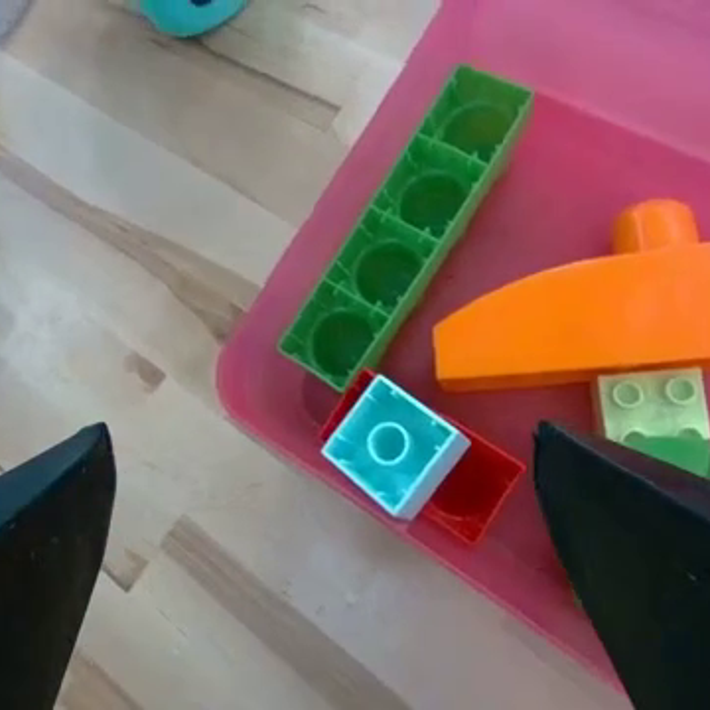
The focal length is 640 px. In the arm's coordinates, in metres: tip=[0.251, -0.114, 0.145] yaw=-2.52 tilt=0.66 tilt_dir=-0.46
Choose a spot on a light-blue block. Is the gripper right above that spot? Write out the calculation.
Light-blue block: at (393, 446)
Going straight down, the gripper lands at: (417, 473)
Error right in the image ~ -0.009 m
Error up in the image ~ 0.009 m
Image right, in the arm's axes = (cos(yaw), sin(yaw)) = (cos(-2.52), sin(-2.52)) = (-0.813, -0.582)
Image up, in the arm's axes = (-sin(yaw), cos(yaw)) = (0.582, -0.813)
Move = error right * image right + error up * image up = -0.009 * (-0.813, -0.582) + 0.009 * (0.582, -0.813) = (0.013, -0.002) m
Goal = tip + move = (0.251, -0.114) + (0.013, -0.002) = (0.264, -0.116) m
Length of the move = sqrt(0.013**2 + (-0.002)**2) = 0.013 m
Lined up (within 0.02 m)? 0.013 < 0.02, so yes
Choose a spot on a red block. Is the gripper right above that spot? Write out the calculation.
Red block: at (468, 499)
Going straight down, the gripper lands at: (417, 473)
Error right in the image ~ 0.011 m
Error up in the image ~ -0.008 m
Image right, in the arm's axes = (cos(yaw), sin(yaw)) = (cos(-2.52), sin(-2.52)) = (-0.813, -0.582)
Image up, in the arm's axes = (-sin(yaw), cos(yaw)) = (0.582, -0.813)
Move = error right * image right + error up * image up = 0.011 * (-0.813, -0.582) + (-0.008) * (0.582, -0.813) = (-0.014, 0.000) m
Goal = tip + move = (0.251, -0.114) + (-0.014, 0.000) = (0.237, -0.114) m
Length of the move = sqrt((-0.014)**2 + 0.000**2) = 0.014 m
Lined up (within 0.02 m)? 0.014 < 0.02, so yes
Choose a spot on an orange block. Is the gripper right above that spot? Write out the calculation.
Orange block: at (634, 308)
Going straight down, the gripper lands at: (417, 473)
Error right in the image ~ 0.068 m
Error up in the image ~ 0.053 m
Image right, in the arm's axes = (cos(yaw), sin(yaw)) = (cos(-2.52), sin(-2.52)) = (-0.813, -0.582)
Image up, in the arm's axes = (-sin(yaw), cos(yaw)) = (0.582, -0.813)
Move = error right * image right + error up * image up = 0.068 * (-0.813, -0.582) + 0.053 * (0.582, -0.813) = (-0.024, -0.083) m
Goal = tip + move = (0.251, -0.114) + (-0.024, -0.083) = (0.227, -0.197) m
Length of the move = sqrt((-0.024)**2 + (-0.083)**2) = 0.086 m
Lined up (within 0.02 m)? 0.086 >= 0.02, so no
